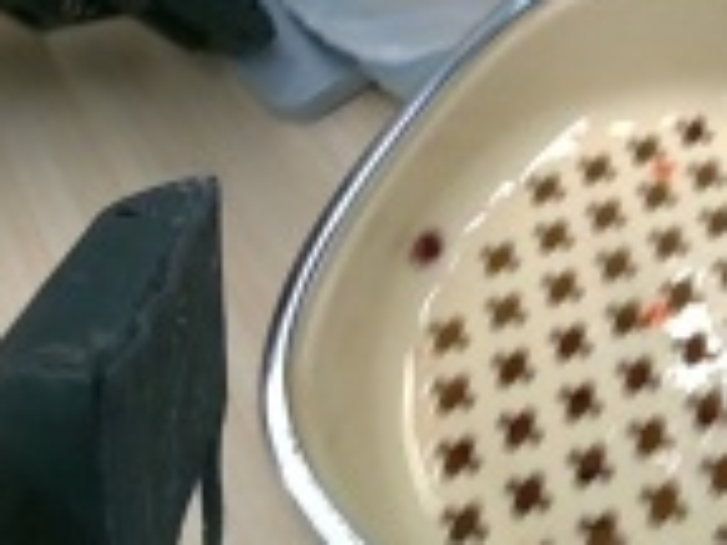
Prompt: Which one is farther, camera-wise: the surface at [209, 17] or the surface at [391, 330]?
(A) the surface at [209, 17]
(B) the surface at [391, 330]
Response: (A) the surface at [209, 17]

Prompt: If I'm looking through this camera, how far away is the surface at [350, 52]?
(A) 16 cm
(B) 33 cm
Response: (B) 33 cm

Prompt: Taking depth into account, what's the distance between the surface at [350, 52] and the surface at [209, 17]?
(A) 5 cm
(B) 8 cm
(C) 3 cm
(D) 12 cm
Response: (A) 5 cm

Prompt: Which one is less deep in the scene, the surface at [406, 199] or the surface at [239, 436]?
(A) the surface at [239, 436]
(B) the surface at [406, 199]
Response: (B) the surface at [406, 199]

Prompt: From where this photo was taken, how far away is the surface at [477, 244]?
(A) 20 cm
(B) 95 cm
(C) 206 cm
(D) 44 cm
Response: (A) 20 cm

